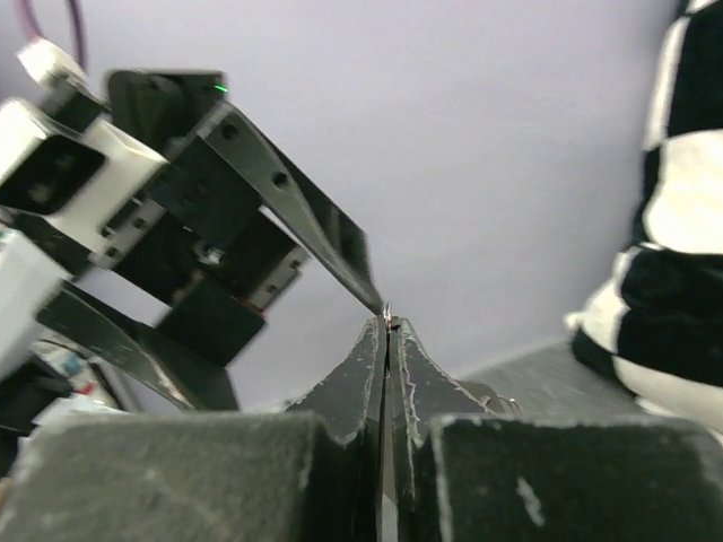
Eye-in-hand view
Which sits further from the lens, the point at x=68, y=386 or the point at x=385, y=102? the point at x=385, y=102
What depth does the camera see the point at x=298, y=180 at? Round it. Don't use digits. twenty-six centimetres
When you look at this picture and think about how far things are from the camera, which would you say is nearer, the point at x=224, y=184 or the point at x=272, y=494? the point at x=272, y=494
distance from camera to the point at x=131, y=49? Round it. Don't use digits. fifty-nine centimetres
